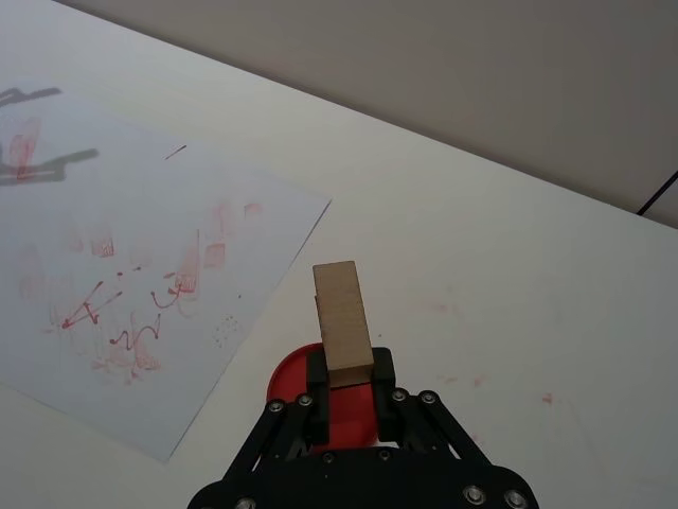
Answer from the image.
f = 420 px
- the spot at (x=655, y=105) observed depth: 33 cm.
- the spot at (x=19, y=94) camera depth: 33 cm.
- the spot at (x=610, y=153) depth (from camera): 37 cm.
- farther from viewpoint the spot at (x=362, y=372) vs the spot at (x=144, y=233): The spot at (x=144, y=233).
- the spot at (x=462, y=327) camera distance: 28 cm.
